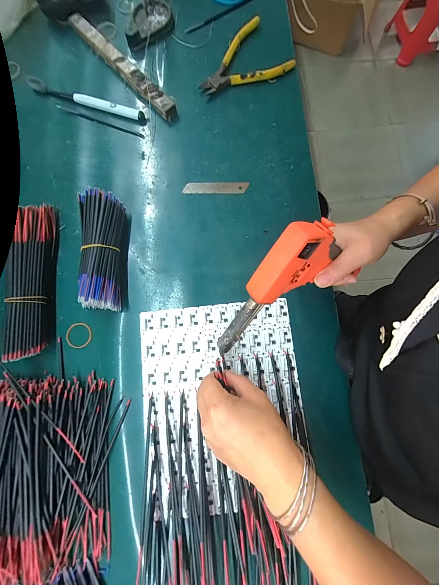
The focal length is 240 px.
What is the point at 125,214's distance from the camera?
33.3 centimetres

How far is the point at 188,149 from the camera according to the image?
1.156ft

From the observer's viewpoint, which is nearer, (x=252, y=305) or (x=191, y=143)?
(x=252, y=305)

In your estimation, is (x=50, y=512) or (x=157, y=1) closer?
(x=50, y=512)

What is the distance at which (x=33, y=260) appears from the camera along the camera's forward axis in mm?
308

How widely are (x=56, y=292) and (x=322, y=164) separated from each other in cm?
124.7

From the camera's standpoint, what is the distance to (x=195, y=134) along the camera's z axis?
35.8cm

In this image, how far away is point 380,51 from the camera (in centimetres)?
137.5

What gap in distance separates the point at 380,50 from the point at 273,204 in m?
1.88

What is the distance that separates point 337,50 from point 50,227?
1.92 metres

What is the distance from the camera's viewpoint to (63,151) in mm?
351

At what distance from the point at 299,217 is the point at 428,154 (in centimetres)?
140.6

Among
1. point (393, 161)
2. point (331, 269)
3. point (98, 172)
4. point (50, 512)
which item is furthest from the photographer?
point (393, 161)

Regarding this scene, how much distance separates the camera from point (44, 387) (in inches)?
11.46

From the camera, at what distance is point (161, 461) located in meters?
0.29

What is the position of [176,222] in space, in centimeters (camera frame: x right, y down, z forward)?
(-6.1, -10.0, 34.0)

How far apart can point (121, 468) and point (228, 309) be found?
0.23m

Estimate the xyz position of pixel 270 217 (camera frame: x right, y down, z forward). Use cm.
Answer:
(7.4, -10.8, 34.2)

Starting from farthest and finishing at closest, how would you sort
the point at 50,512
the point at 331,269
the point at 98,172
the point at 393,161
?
the point at 393,161 > the point at 98,172 > the point at 50,512 > the point at 331,269

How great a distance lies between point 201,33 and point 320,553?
0.64 m

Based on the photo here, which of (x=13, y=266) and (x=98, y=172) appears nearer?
(x=13, y=266)

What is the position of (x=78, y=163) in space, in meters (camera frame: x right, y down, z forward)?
(-0.207, -0.189, 0.349)

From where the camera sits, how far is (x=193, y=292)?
324 mm
